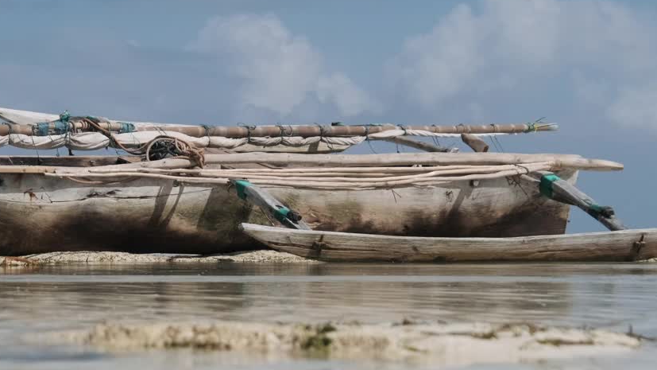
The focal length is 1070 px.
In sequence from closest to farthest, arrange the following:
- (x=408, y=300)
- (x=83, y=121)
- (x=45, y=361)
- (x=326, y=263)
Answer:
1. (x=45, y=361)
2. (x=408, y=300)
3. (x=326, y=263)
4. (x=83, y=121)

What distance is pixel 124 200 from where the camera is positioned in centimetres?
1391

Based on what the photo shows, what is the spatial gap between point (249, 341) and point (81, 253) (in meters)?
10.1

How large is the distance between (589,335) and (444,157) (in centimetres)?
1129

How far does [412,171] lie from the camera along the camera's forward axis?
15001 mm

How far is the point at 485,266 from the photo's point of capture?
475 inches

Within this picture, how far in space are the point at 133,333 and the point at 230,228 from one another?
10247mm

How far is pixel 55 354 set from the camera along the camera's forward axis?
3846 mm

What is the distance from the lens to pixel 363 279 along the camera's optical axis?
29.7 ft

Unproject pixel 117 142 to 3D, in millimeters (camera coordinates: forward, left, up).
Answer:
(15329, 3054, 612)

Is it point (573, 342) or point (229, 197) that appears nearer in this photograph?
point (573, 342)

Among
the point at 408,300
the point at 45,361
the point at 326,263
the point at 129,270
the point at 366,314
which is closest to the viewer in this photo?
the point at 45,361

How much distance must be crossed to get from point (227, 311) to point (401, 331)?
1534 millimetres

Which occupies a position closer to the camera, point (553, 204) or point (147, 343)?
point (147, 343)

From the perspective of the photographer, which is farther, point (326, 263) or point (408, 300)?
point (326, 263)

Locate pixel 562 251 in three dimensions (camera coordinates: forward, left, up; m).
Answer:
(13.44, -2.90, -0.83)

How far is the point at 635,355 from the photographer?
13.2 ft

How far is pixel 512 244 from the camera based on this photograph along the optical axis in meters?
13.2

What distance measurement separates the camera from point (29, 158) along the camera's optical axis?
14.8 meters

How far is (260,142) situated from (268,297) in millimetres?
10758

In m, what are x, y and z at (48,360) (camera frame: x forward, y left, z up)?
(3.68, 0.98, -0.62)

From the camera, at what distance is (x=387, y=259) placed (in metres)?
12.9

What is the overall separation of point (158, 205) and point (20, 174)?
6.02ft
